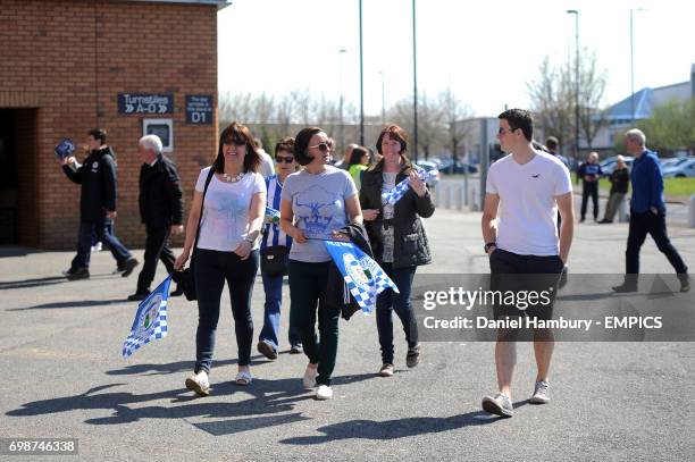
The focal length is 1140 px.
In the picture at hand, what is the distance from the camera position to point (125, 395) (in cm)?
769

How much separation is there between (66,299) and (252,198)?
569 centimetres

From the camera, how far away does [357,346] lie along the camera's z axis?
9656 mm

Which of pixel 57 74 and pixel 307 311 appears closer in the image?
pixel 307 311

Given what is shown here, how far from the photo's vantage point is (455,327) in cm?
1067

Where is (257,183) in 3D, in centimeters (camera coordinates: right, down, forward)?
(-62, -33, 786)

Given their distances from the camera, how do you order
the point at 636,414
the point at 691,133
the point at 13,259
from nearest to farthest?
the point at 636,414 → the point at 13,259 → the point at 691,133

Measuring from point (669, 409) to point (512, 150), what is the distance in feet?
6.24

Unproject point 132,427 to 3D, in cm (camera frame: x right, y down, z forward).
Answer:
(-128, 117, 676)

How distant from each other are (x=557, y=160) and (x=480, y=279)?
7.46 metres

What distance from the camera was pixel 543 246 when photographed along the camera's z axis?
7023mm

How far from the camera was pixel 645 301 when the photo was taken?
1212cm

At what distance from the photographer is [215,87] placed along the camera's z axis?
63.5ft

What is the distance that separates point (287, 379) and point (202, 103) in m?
11.6

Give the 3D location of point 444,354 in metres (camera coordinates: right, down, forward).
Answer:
(0.79, 1.00, 9.22)

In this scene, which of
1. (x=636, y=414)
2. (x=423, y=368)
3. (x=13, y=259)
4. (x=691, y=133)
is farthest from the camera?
(x=691, y=133)

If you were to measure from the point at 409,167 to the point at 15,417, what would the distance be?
3.32 metres

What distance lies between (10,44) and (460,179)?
184ft

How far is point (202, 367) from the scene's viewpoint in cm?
770

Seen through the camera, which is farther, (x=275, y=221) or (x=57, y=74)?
(x=57, y=74)

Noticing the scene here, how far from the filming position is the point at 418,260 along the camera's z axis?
8.41 m

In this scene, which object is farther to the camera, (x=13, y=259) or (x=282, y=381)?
(x=13, y=259)

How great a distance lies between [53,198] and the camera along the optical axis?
18531 millimetres
